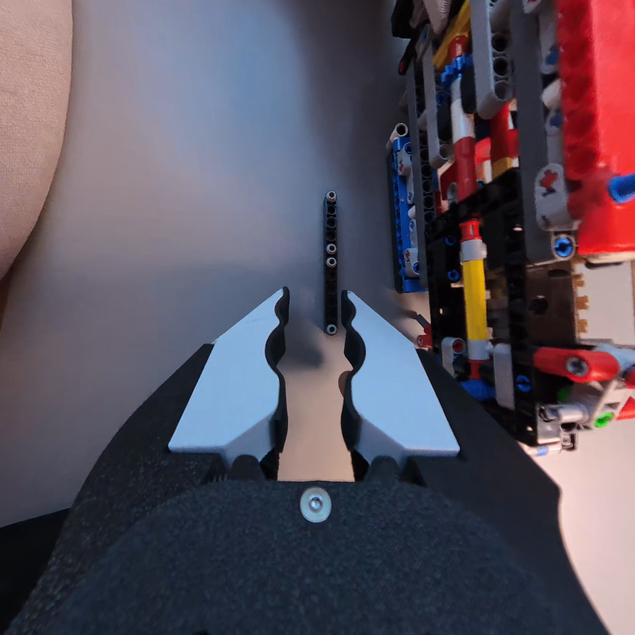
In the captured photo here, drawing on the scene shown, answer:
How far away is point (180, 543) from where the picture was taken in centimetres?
4.5

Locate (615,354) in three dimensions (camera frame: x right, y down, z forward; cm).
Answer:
(7.6, 0.9, 6.8)

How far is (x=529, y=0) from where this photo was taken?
0.074 metres

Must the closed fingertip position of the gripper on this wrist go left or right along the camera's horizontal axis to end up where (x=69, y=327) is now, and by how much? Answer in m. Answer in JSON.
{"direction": "left", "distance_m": 0.138}

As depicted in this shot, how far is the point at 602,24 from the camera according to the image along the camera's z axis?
0.195ft

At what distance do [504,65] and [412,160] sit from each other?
0.186 ft

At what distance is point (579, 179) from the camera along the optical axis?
64 millimetres

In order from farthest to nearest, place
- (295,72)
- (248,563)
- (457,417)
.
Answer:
(295,72) → (457,417) → (248,563)

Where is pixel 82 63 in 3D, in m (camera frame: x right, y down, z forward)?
(-0.135, -0.146, 0.154)

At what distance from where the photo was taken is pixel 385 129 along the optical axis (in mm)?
175

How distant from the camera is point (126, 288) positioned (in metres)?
0.153

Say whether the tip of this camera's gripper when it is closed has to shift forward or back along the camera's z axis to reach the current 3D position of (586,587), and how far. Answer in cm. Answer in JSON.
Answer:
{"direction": "forward", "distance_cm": 2.8}

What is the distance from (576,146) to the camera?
64mm

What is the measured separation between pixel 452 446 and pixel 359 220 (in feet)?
0.468

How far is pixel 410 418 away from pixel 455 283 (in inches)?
2.86

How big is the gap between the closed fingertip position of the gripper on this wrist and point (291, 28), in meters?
0.171

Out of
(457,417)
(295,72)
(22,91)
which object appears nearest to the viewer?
(457,417)

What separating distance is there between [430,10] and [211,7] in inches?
5.60

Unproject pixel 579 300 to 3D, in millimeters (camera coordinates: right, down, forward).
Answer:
(90, -6, 92)

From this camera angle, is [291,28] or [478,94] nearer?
[478,94]

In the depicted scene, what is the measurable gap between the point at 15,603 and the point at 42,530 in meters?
0.027

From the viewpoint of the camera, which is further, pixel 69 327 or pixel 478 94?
pixel 69 327

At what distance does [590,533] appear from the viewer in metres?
0.182

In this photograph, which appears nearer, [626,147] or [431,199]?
[626,147]

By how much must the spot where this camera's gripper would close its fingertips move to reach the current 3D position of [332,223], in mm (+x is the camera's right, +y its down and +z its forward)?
(10, -44, 13)

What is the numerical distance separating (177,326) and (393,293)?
0.438ft

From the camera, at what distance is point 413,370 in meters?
0.084
